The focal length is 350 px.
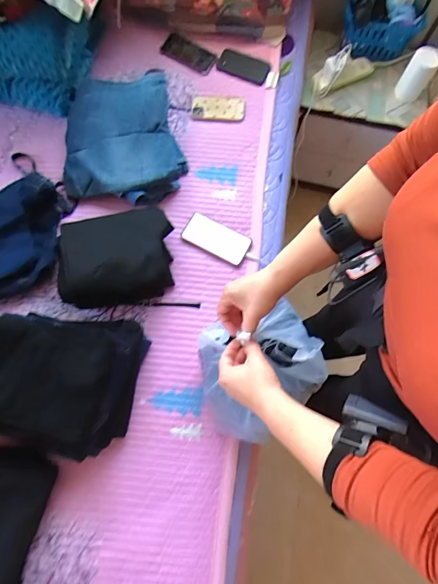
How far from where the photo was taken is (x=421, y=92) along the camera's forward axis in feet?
3.53

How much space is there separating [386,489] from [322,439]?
74mm

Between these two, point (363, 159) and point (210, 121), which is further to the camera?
point (363, 159)

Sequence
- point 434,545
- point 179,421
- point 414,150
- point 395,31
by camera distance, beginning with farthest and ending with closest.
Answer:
1. point 395,31
2. point 179,421
3. point 414,150
4. point 434,545

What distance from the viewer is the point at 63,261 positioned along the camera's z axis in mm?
692

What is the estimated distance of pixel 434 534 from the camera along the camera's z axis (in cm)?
27.3

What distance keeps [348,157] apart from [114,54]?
79.8cm

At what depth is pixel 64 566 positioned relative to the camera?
2.122ft

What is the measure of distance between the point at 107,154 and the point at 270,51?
0.59 m

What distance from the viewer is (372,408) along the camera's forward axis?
0.40 metres

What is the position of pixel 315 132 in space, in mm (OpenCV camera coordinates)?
(303, -502, 1105)

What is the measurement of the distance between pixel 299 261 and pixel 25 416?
1.711 feet

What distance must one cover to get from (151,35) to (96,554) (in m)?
1.27

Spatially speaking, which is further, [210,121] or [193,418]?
[210,121]

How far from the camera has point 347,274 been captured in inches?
16.46

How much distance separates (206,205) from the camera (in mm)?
868

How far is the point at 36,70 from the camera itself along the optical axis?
2.685ft

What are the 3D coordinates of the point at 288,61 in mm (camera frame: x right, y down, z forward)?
(204, -677, 1035)

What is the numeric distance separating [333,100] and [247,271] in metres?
0.67

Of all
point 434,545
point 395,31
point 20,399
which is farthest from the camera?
point 395,31

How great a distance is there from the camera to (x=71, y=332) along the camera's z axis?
0.64 m

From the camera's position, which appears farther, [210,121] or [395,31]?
[395,31]

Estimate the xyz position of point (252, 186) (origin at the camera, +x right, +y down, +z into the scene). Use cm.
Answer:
(8.5, -26.7, 89.4)
